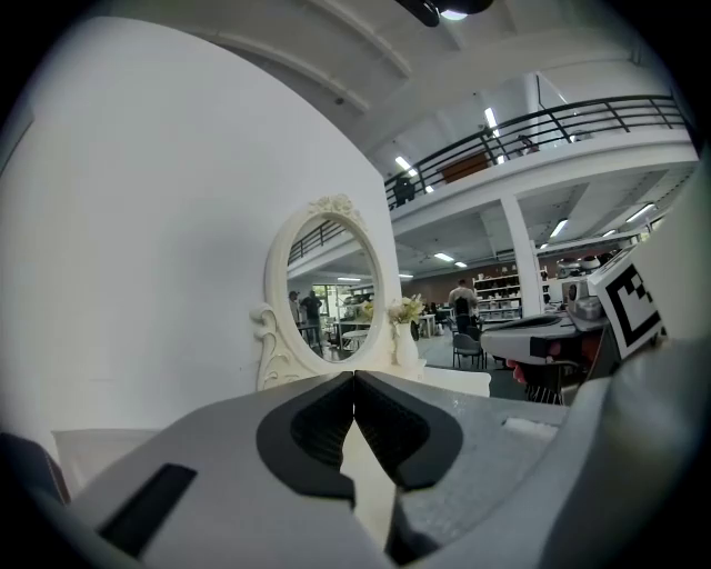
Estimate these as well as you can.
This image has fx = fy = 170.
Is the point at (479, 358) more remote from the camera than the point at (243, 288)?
yes
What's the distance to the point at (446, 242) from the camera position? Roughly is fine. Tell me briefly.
4.2 metres, roughly.
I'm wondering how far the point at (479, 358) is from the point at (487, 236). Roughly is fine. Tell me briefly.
I'd say 3.0 metres.
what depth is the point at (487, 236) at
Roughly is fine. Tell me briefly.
About 3.6 metres.
